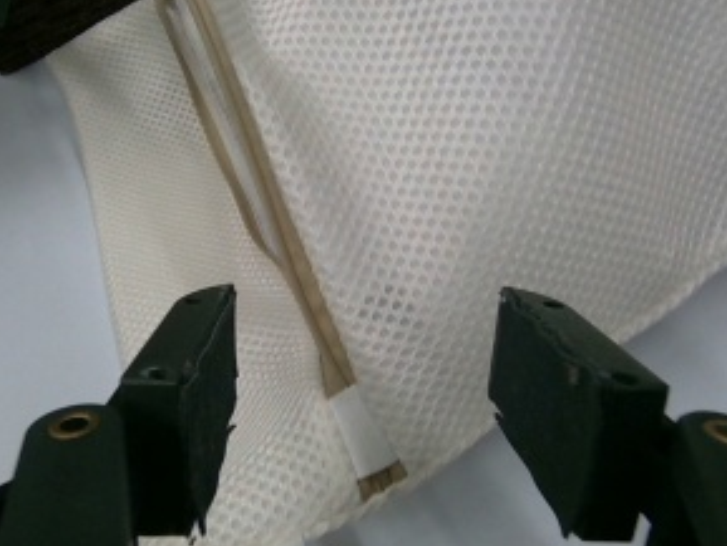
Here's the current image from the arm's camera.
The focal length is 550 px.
Would the spot at pixel (516, 418) be farther from the viewpoint than the spot at pixel (89, 439)?
Options: No | Yes
Answer: Yes
Looking at this photo, is the spot at pixel (182, 343) or the spot at pixel (157, 114) farther from where the picture was taken?
Options: the spot at pixel (182, 343) | the spot at pixel (157, 114)
Answer: the spot at pixel (157, 114)
How far back from the lens is the spot at pixel (416, 328)?
Options: 6.3in | 4.2in
Answer: 6.3in
Estimate the true distance between the spot at pixel (157, 114) and the spot at pixel (459, 411).
Options: 72.8in | 36.5in | 9.1in | 18.2in
Answer: 9.1in
